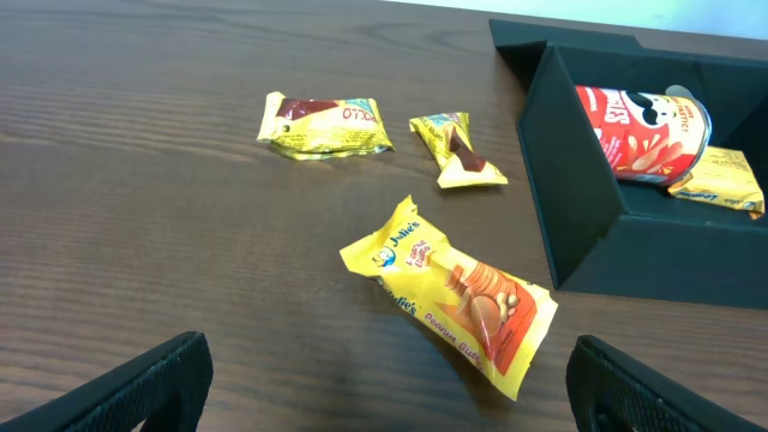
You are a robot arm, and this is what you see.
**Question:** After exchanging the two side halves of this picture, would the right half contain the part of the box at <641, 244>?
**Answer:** No

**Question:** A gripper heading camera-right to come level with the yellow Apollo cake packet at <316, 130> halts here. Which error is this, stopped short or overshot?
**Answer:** Overshot

